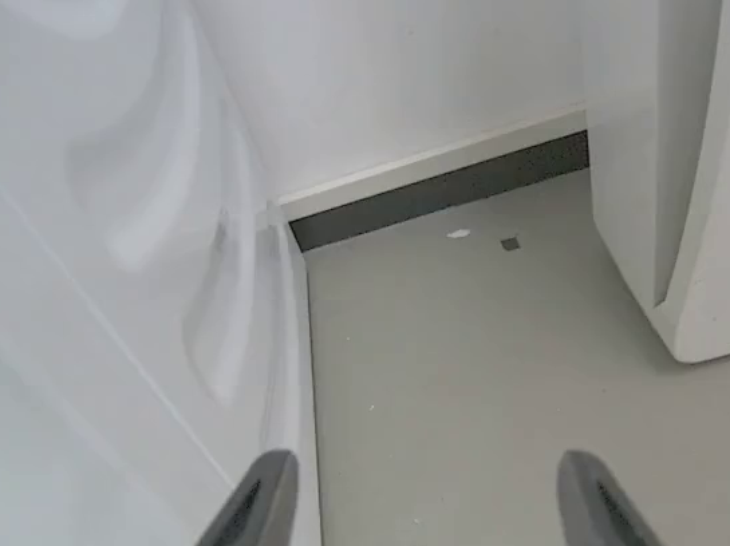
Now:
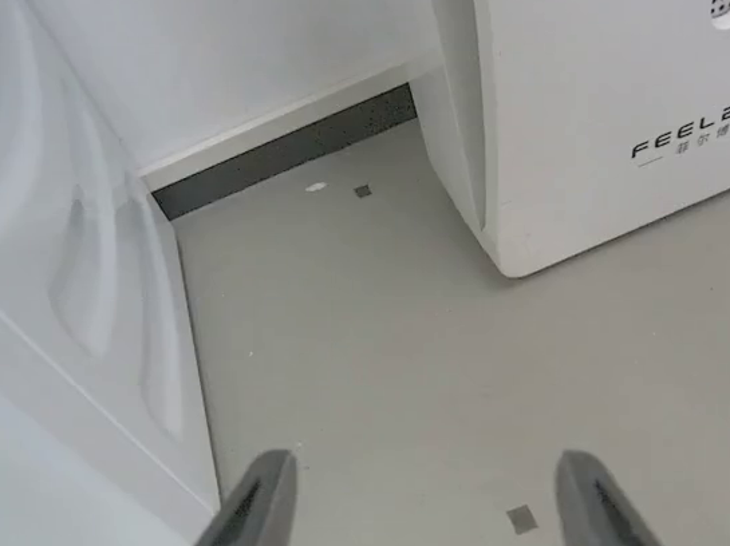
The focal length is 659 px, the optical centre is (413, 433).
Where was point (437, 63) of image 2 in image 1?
[637, 111]
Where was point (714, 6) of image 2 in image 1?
out of view
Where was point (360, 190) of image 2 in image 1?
[508, 243]
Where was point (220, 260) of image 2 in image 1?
[347, 302]
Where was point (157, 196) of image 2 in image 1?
[293, 226]
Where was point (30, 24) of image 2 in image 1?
[198, 38]
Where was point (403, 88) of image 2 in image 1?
[579, 136]
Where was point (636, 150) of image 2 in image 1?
out of view
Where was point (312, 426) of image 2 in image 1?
[433, 500]
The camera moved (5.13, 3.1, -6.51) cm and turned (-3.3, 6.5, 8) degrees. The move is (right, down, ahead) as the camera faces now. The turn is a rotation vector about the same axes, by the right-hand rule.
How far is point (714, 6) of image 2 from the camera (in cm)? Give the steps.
In image 1: out of view, so can't triangulate
Depth ≈ 43.9 cm
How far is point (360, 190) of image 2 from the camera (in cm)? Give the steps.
In image 1: (508, 243)
Lens distortion: small
Without the rotation = (508, 243) rotated by (3.3, -6.5, -8) degrees = (404, 196)
Parallax in x = 404 - 360 = 44 px
Pixels from centre = 404 - 413 = -9 px
Depth = (focal length · move right - pixels from centre · move ahead) / parallax = (659 · 5.13 - (-9) · (-6.51)) / 44 = (3380.67 - 58.59) / 44 = 3322.08 / 44 = 75.5 cm
